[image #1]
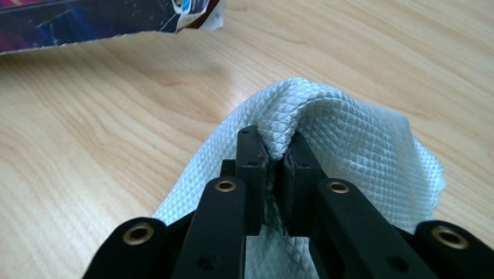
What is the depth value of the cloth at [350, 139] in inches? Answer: 4.2
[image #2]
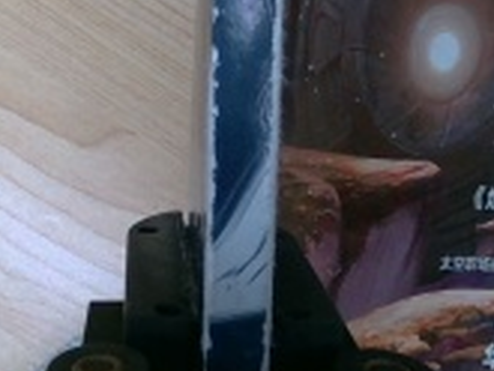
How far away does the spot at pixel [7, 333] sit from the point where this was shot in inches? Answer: 8.8
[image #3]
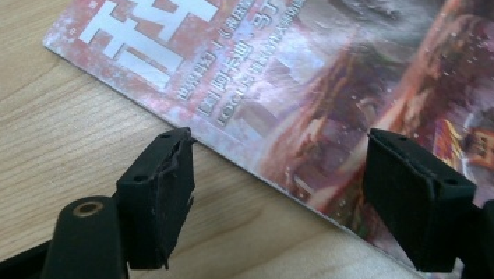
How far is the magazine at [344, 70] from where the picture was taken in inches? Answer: 4.7
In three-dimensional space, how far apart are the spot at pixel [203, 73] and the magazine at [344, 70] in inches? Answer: 2.2
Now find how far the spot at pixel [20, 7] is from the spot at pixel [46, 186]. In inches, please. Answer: 3.0
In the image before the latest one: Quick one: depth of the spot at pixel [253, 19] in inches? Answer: 2.6
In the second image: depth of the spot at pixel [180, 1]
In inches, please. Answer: 8.5
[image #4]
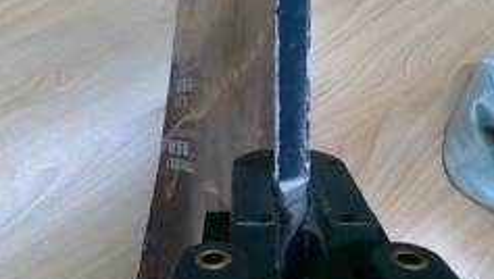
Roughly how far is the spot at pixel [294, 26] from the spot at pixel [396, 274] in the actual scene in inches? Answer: 2.1
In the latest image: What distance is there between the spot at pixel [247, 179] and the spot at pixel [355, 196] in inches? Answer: 0.9
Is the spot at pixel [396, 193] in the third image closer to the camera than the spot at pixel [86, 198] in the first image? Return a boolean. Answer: True
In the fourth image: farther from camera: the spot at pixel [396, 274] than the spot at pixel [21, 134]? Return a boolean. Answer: False
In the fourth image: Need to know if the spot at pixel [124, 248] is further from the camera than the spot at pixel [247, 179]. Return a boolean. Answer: True
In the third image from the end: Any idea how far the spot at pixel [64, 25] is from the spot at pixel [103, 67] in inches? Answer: 0.8
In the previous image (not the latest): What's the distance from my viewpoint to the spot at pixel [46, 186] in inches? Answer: 4.5
